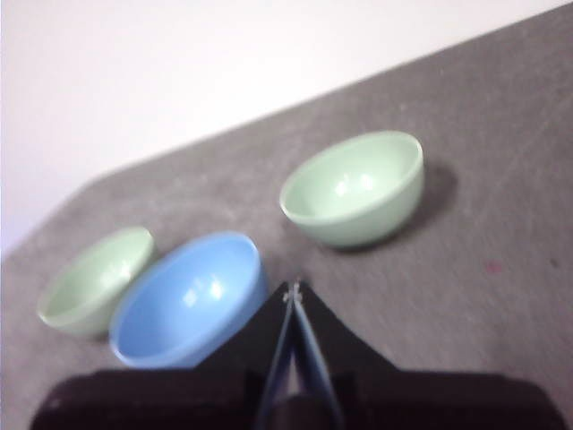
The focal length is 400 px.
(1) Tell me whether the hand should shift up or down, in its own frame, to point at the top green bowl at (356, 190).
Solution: Down.
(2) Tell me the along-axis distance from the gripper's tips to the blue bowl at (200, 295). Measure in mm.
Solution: Approx. 223 millimeters.
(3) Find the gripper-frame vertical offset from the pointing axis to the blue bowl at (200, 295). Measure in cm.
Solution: 14.4 centimeters down.
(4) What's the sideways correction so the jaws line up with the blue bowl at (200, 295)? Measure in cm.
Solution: 9.1 centimeters to the left.
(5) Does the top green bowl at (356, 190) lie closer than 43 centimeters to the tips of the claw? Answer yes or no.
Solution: Yes.
